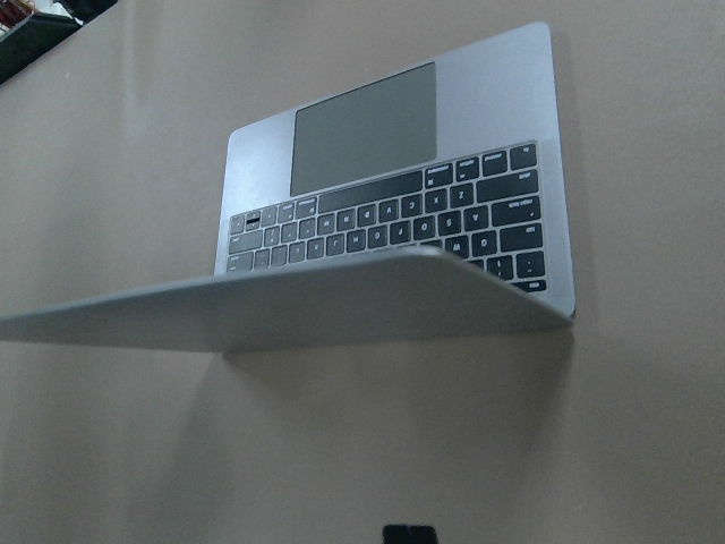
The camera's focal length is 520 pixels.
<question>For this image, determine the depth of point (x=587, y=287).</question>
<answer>314 mm</answer>
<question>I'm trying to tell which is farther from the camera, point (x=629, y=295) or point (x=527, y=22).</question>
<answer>point (x=527, y=22)</answer>
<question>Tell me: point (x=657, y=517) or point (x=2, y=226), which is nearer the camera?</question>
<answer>point (x=657, y=517)</answer>
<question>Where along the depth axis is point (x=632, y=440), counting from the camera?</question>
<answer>282 mm</answer>
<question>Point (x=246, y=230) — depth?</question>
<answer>469 mm</answer>
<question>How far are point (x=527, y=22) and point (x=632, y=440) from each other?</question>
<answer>292 mm</answer>
